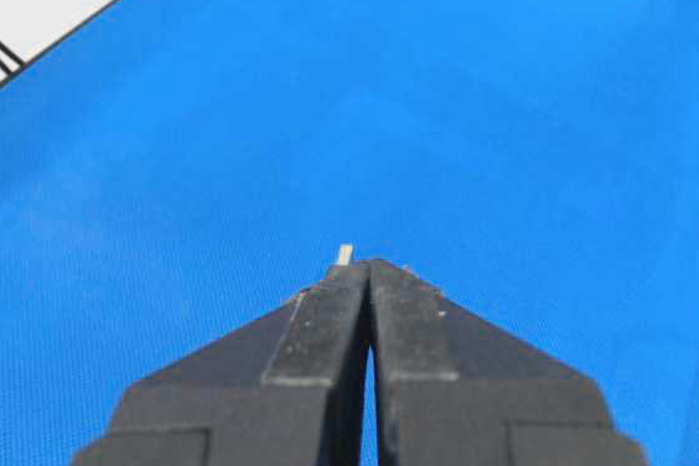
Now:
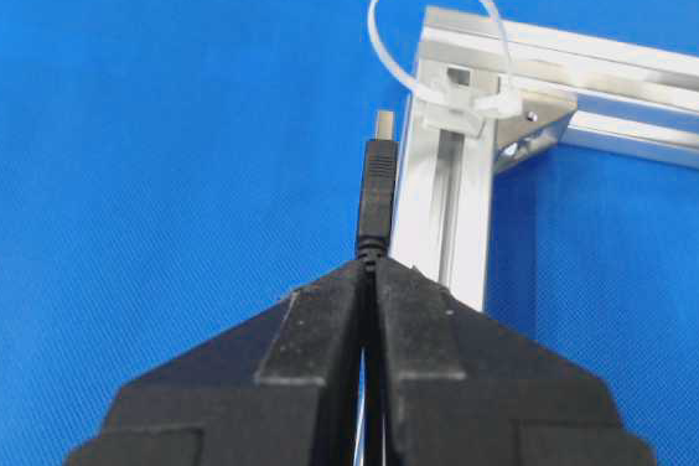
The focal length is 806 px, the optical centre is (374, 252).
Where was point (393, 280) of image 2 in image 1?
on the gripper
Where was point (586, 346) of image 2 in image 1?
out of view
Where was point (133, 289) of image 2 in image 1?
hidden
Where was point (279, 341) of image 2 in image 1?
on the gripper
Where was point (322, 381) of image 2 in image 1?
on the gripper
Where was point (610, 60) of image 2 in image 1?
out of view
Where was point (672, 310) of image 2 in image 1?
out of view
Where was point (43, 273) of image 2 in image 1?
hidden
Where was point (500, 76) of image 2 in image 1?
out of view
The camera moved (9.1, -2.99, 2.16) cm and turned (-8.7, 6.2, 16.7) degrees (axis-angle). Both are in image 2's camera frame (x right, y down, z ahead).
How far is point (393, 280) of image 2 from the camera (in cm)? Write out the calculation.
Same point in image 1: it moves with the camera, so can't triangulate
Depth by eye: about 13.6 cm
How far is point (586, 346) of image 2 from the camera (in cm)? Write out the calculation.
Same point in image 1: out of view, so can't triangulate
Depth by eye: about 25.1 cm
